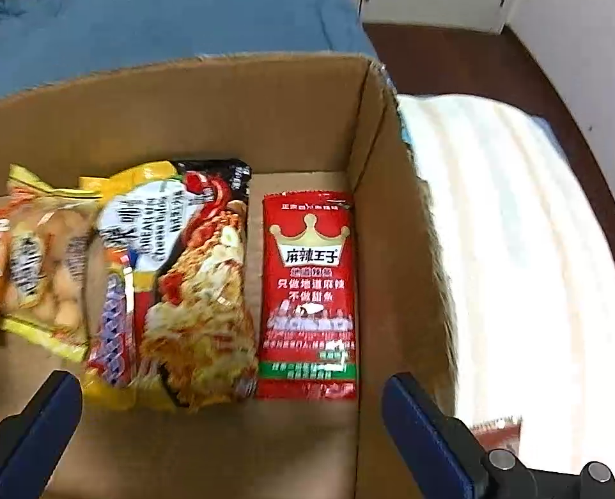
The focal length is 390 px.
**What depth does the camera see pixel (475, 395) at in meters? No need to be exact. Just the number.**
0.24

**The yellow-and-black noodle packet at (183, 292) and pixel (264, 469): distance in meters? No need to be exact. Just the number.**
0.13

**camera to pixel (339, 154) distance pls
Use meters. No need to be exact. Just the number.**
0.29

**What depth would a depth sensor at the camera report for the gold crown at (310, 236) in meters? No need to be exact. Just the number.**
0.28

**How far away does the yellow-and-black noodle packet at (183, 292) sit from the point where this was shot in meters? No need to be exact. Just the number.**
0.23

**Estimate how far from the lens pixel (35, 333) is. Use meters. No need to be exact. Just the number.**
0.23

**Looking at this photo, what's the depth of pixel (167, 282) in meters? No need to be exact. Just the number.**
0.23

